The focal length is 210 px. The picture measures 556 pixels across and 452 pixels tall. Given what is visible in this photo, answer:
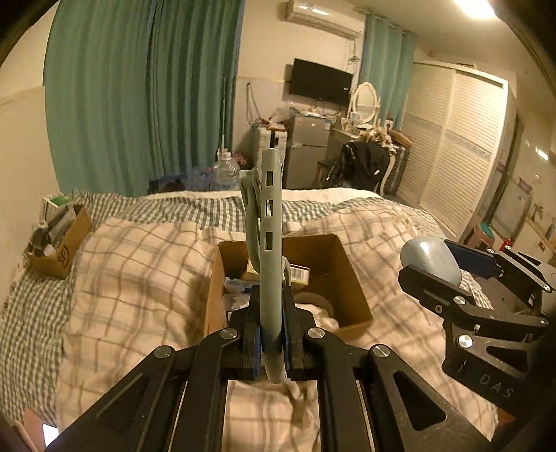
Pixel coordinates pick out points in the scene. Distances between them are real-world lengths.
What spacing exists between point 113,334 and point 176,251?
0.214 meters

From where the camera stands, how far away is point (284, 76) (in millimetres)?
1795

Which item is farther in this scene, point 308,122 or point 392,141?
point 392,141

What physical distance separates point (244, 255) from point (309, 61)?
2325mm

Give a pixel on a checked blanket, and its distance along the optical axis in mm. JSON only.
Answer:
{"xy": [138, 278], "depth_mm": 305}

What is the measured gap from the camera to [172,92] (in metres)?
1.659

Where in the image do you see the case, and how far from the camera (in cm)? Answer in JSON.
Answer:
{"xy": [430, 258], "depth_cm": 10.6}

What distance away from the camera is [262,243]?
88 mm

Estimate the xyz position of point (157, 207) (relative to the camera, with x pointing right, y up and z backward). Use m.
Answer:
(-0.325, 0.088, -0.553)

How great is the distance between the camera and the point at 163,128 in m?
1.872

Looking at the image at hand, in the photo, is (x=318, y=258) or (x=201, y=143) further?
(x=201, y=143)

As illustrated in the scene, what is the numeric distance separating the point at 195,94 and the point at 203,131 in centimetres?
44.5

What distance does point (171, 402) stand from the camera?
4.8 centimetres

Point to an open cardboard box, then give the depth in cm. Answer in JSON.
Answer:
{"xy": [351, 278], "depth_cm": 31.8}

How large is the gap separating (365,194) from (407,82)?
254.4 cm

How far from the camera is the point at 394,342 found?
0.830ft

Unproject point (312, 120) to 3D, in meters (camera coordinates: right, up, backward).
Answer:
(0.413, 1.144, -1.833)

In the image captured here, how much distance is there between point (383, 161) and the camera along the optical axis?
1344 millimetres

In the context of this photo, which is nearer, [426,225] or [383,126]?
[426,225]

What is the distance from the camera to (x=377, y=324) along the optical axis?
0.320 meters
